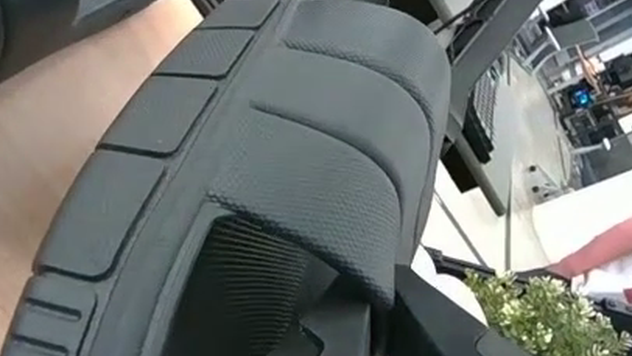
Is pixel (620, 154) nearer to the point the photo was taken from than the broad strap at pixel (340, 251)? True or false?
false

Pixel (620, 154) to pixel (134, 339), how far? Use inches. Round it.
206 in

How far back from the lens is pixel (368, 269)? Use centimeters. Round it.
9 cm

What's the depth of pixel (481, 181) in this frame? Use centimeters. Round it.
86 cm

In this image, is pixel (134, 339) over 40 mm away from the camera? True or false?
true

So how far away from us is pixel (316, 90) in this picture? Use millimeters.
102 mm

